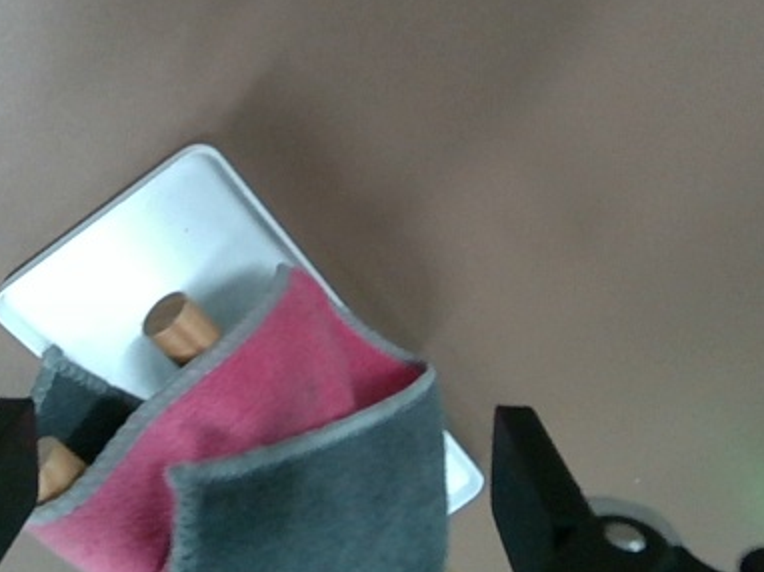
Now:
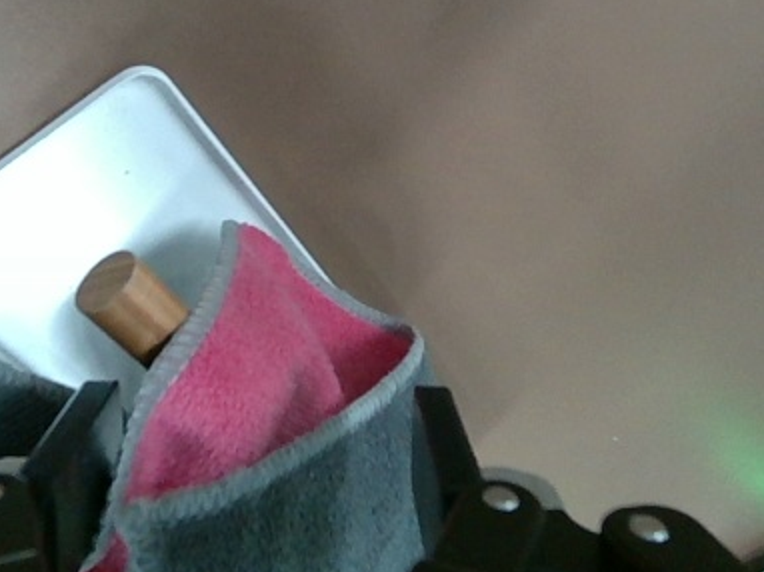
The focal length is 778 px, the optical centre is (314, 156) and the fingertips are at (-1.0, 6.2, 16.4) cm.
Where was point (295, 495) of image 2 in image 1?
[304, 474]
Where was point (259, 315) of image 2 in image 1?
[287, 337]
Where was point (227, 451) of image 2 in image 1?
[247, 431]
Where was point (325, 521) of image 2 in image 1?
[329, 499]
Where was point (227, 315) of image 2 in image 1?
[260, 334]
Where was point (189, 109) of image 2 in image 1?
[236, 179]
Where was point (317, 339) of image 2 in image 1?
[337, 361]
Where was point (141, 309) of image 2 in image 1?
[189, 334]
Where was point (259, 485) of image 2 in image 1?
[273, 460]
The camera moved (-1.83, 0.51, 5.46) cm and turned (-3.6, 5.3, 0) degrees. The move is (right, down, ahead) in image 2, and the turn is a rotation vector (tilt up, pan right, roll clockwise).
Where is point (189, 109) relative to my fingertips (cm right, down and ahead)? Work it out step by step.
Same point in image 1: (236, 179)
Lens distortion: small, but the point shifts too little to triangulate reliably
Depth by eye ≈ 23.9 cm
Right of the camera = (x − centre x) × depth ÷ focal length = (189 − 314) × 23.9 ÷ 778 = -3.8 cm
Down from the camera = (y − centre y) × depth ÷ focal length = (109 − 156) × 23.9 ÷ 778 = -1.4 cm
From the fingertips = (right, down, depth) − fingertips = (-3.8, -1.4, 23.9) − (-1.0, 6.2, 16.4) = (-2.8, -7.6, 7.5) cm
Would the fingertips close on that exact spot? no
